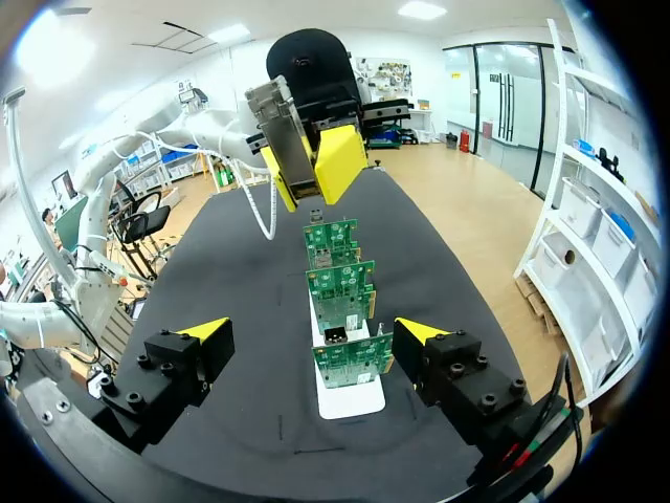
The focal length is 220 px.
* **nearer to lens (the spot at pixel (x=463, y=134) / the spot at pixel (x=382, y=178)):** spot at pixel (x=382, y=178)
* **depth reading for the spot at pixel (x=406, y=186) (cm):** 233.8
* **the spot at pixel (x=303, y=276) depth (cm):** 40.7
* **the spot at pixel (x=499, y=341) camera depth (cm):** 22.8
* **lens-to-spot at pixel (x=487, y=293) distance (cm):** 109.7
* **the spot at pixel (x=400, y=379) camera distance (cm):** 23.1
